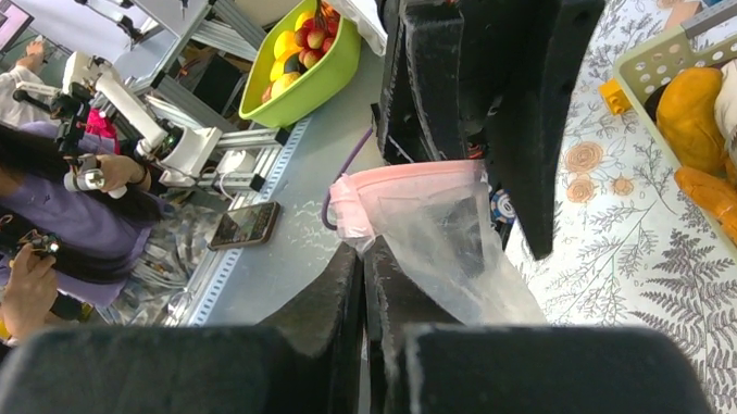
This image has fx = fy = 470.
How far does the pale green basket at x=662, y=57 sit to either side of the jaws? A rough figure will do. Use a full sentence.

The lateral shift required before the jaws line up with the pale green basket at x=662, y=57 is 27 cm to the right.

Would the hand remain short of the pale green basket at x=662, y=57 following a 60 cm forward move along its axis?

No.

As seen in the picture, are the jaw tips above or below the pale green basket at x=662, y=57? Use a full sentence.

In the picture, the jaw tips are below the pale green basket at x=662, y=57.

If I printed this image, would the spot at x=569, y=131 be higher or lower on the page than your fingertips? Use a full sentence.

In the image, the spot at x=569, y=131 appears higher than the fingertips.

